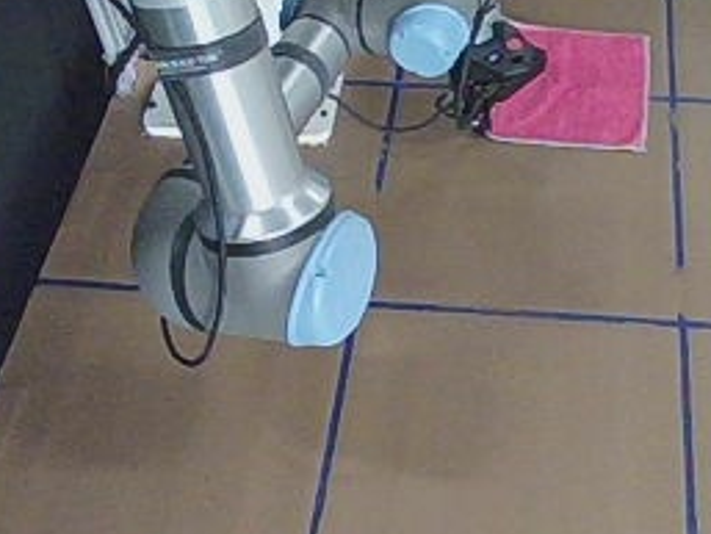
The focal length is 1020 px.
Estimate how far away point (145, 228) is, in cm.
90.8
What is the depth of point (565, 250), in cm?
130.5
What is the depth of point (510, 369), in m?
1.195
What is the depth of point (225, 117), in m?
0.756
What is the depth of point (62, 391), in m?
1.175
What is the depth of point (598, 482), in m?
1.112
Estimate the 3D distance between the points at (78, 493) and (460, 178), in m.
0.618
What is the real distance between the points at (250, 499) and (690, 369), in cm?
51.9
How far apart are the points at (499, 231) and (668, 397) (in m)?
0.315
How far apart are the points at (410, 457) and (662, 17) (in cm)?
83.9
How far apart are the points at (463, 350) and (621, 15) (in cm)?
67.0
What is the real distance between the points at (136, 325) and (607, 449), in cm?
58.0
